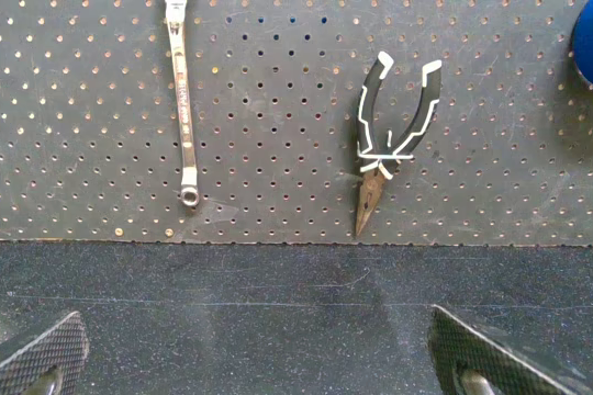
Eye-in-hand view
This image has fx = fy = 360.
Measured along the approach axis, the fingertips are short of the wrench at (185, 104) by 23 centimetres.
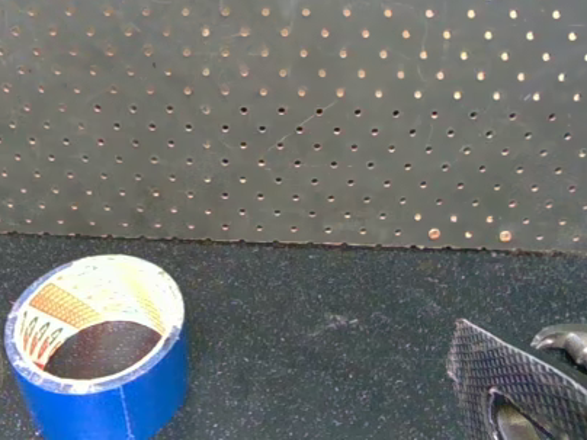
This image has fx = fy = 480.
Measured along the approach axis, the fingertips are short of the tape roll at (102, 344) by 13 centimetres.
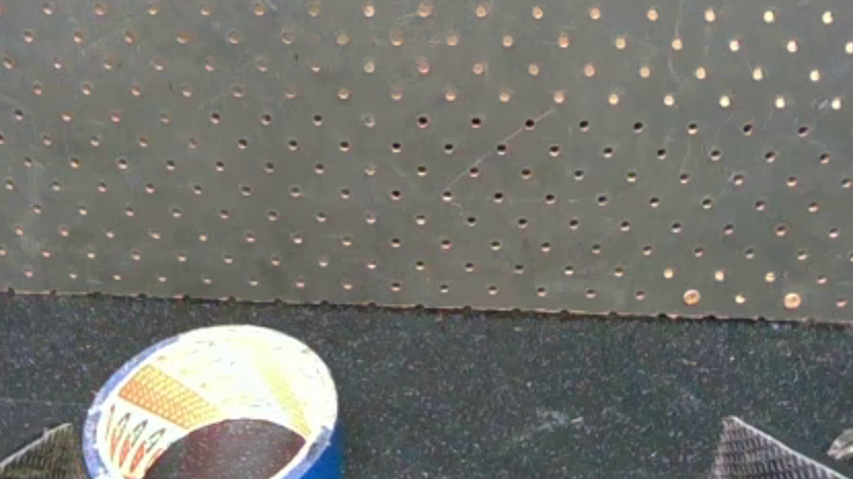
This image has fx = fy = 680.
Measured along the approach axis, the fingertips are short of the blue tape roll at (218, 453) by 13 centimetres.
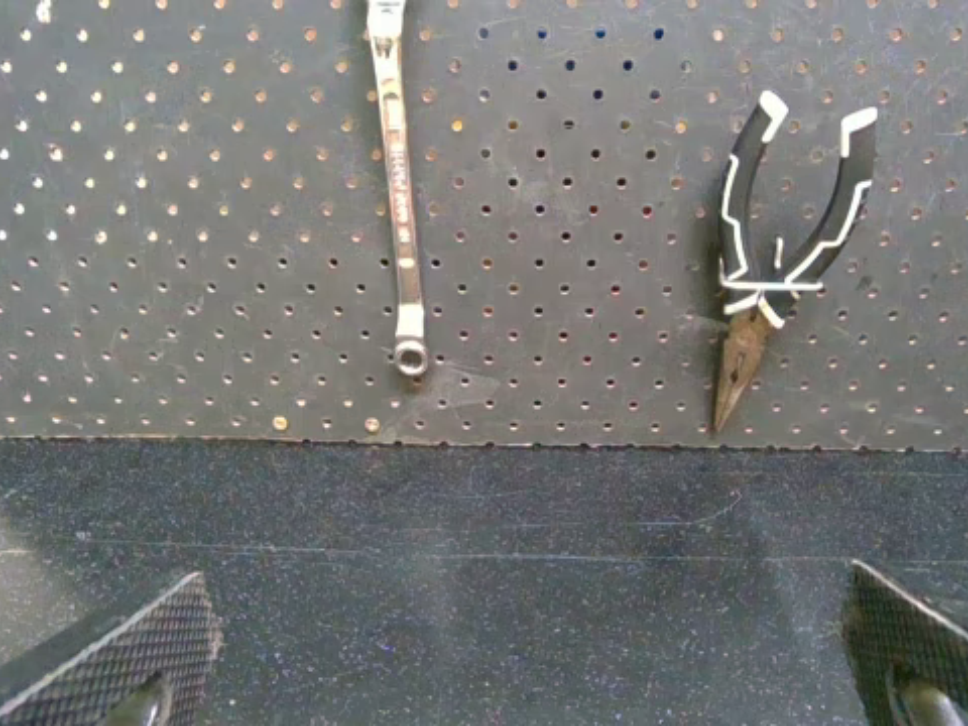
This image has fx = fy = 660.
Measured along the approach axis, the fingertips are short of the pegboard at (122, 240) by 24 centimetres.
